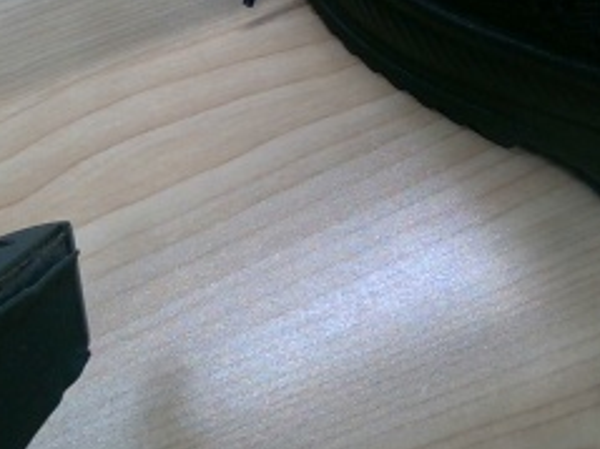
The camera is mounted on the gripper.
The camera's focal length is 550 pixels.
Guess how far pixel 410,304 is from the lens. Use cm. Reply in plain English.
About 12.3 cm.
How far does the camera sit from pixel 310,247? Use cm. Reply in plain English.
The camera is 13.1 cm from pixel 310,247.
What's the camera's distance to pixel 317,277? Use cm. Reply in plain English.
About 12.7 cm.
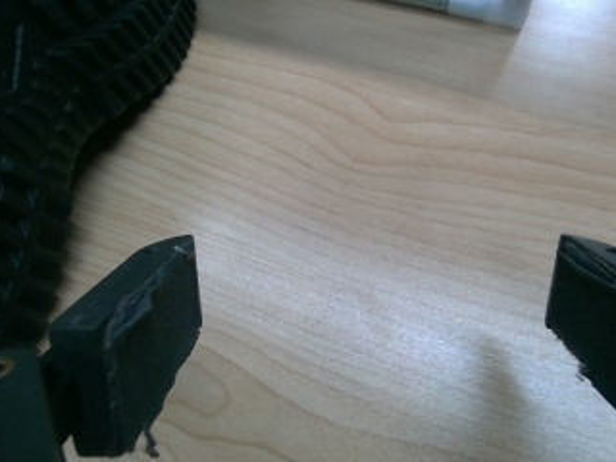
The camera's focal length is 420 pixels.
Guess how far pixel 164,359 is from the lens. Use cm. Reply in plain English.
About 7.7 cm.
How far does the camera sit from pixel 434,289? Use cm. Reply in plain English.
The camera is 12.9 cm from pixel 434,289.
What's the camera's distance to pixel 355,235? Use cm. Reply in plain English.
About 14.3 cm.
